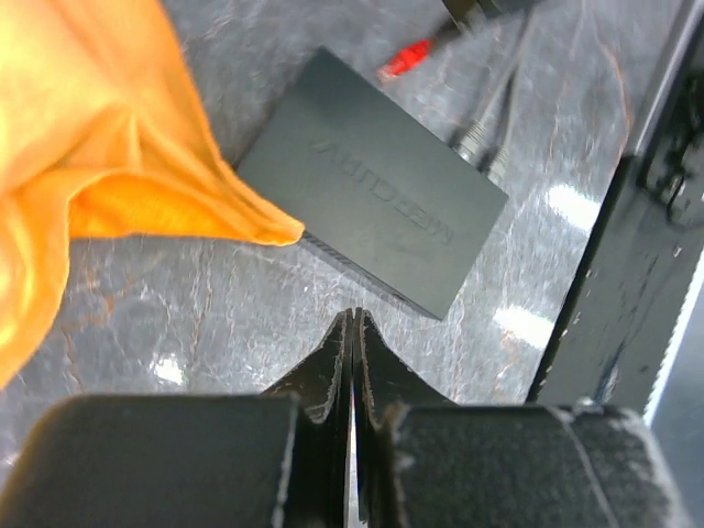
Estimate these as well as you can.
The camera sees the surface at (300, 125) at a depth of 9.8 inches.
Looking through the camera, the surface at (580, 86) is about 13.7 inches away.
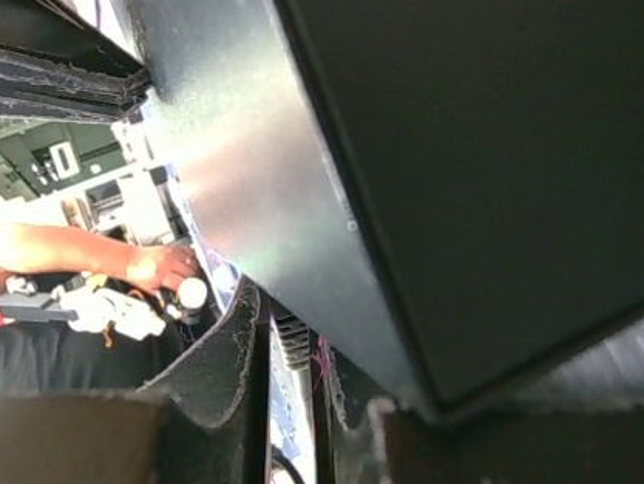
The camera sees the surface at (348, 402) at a depth of 2.9 inches.
Looking through the camera, the surface at (178, 382) is about 3.2 inches away.
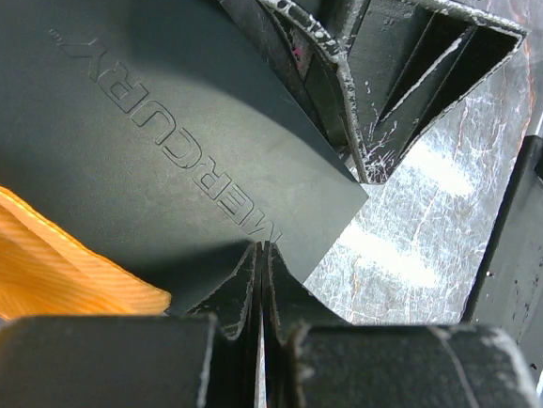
The camera sees the surface at (506, 111) at a depth of 10.7 inches.
Looking through the camera, the surface at (91, 244) is about 5.1 inches away.
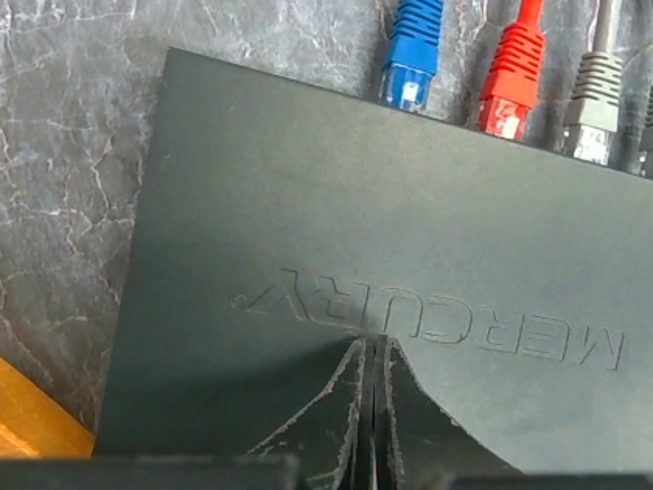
The camera sees the surface at (33, 112) at a depth of 6.3 inches.
Looking through the camera, the surface at (142, 84) is about 6.5 inches away.
